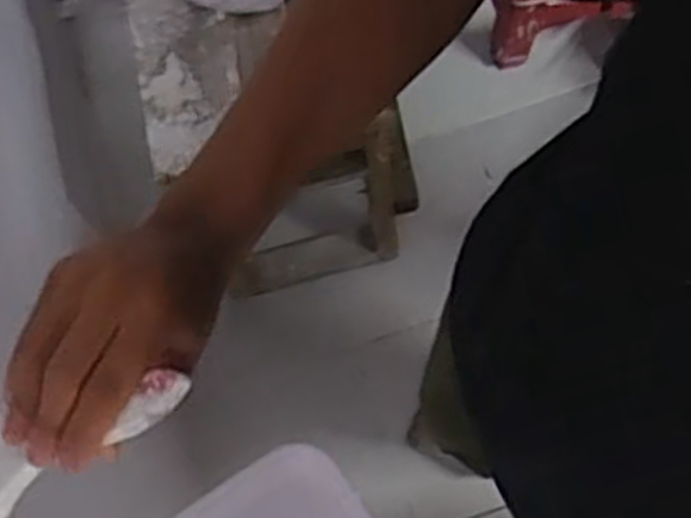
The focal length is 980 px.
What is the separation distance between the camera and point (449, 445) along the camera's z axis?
53.03 inches

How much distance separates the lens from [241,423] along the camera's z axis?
142.0cm

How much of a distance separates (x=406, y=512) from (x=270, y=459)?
3.088ft

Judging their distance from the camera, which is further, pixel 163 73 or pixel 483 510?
pixel 483 510

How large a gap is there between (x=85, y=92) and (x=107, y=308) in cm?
100.5

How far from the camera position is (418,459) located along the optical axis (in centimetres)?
141.7

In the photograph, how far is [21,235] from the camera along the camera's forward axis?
110.6cm

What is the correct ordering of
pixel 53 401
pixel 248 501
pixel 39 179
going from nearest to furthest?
pixel 53 401 → pixel 248 501 → pixel 39 179

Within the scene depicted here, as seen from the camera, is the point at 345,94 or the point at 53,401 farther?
the point at 345,94

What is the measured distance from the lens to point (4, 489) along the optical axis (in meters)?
0.463

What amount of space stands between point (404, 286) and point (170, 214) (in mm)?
1031

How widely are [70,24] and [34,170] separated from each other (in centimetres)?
27.8

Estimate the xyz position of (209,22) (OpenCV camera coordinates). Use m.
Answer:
(-0.159, -0.275, 1.141)

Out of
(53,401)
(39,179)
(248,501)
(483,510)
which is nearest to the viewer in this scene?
(53,401)

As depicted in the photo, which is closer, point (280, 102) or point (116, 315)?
point (116, 315)

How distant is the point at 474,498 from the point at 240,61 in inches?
27.97

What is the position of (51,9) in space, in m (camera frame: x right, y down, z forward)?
(-0.375, -0.319, 1.247)

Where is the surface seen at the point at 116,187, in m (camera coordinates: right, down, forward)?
(-0.356, -0.111, 1.525)

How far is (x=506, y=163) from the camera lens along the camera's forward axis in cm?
160.6

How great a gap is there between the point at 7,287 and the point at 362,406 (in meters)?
0.560

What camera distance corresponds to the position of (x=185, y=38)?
44.89 inches

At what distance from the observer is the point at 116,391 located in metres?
0.445

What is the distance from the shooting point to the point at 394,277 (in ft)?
5.004
